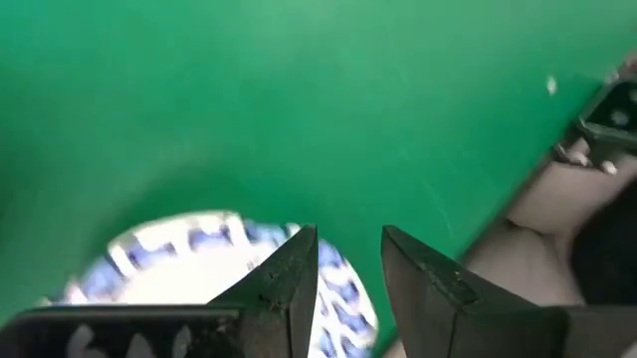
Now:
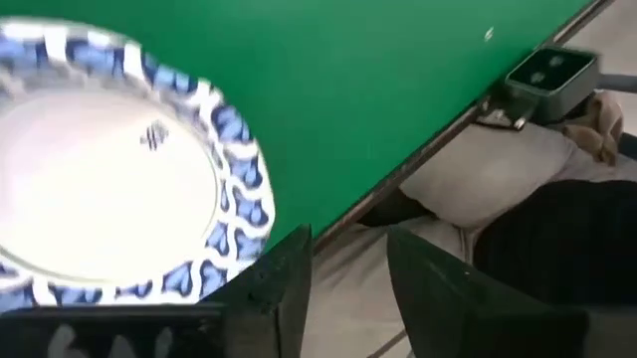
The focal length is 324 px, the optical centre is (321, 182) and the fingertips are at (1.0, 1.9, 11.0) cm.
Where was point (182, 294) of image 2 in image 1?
out of view
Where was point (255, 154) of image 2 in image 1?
[350, 275]
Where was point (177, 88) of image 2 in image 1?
[276, 241]
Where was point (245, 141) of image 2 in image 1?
[339, 266]
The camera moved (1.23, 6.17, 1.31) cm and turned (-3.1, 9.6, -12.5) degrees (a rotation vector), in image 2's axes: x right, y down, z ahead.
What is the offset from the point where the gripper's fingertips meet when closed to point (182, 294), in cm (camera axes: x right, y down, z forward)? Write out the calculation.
In image 1: out of view, so can't triangulate
Depth by eye ≈ 22.5 cm
Right of the camera = (x - centre x) * depth / focal length = (182 - 321) * 22.5 / 324 = -9.7 cm
Down from the camera = (y - centre y) * depth / focal length = (294 - 182) * 22.5 / 324 = 7.8 cm
From the fingertips = (right, down, depth) - fingertips = (-9.7, 7.8, 22.5) - (1.0, 1.9, 11.0) = (-10.7, 5.9, 11.5) cm
Between the fingers? no
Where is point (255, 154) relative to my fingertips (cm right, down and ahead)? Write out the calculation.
In image 1: (350, 275)
Lens distortion: small
Without the rotation = (350, 275) rotated by (3.1, -9.6, 12.5) degrees = (277, 255)
Parallax in y = 255 - 154 = 101 px
Pixels from centre = 255 - 182 = 73 px
Depth = (focal length * move down - pixels from centre * move ahead) / parallax = (324 * 6.17 - 73 * 1.31) / 101 = (1999.08 - 95.63) / 101 = 1903.45 / 101 = 18.8 cm
Right of the camera = (x - centre x) * depth / focal length = (255 - 321) * 18.8 / 324 = -3.8 cm
Down from the camera = (y - centre y) * depth / focal length = (154 - 182) * 18.8 / 324 = -1.6 cm
From the fingertips = (right, down, depth) - fingertips = (-3.8, -1.6, 18.8) - (1.0, 1.9, 11.0) = (-4.8, -3.5, 7.8) cm
Between the fingers? no
